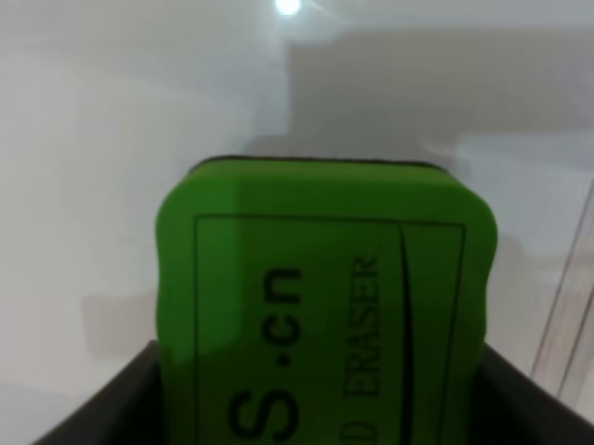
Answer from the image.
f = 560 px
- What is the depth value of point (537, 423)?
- 8.3 cm
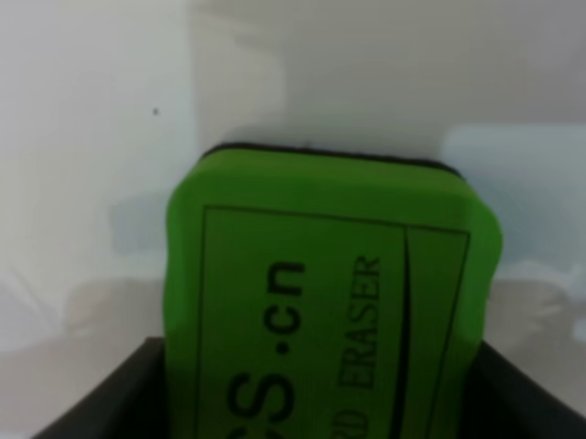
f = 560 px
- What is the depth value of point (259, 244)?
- 9.6 cm
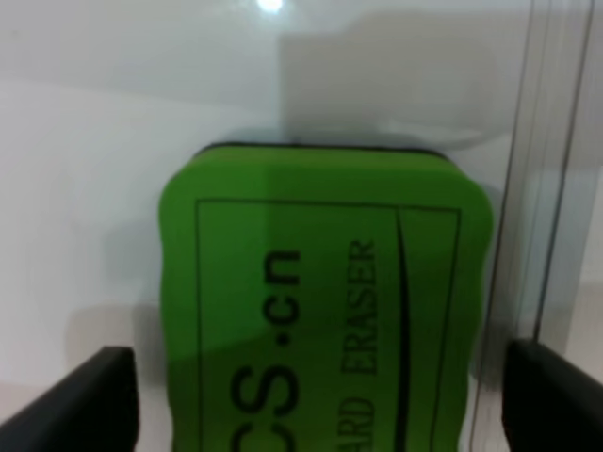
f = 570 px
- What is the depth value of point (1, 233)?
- 13.3 cm
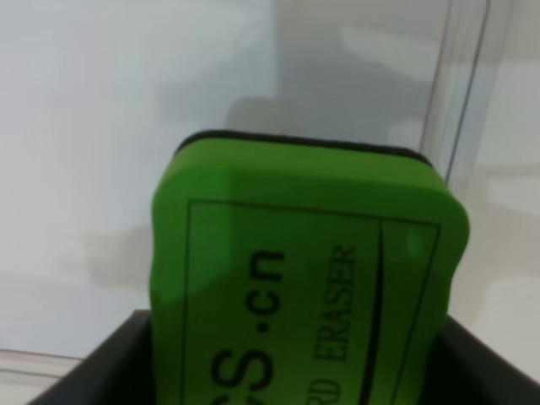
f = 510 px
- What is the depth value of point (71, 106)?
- 18.2 cm
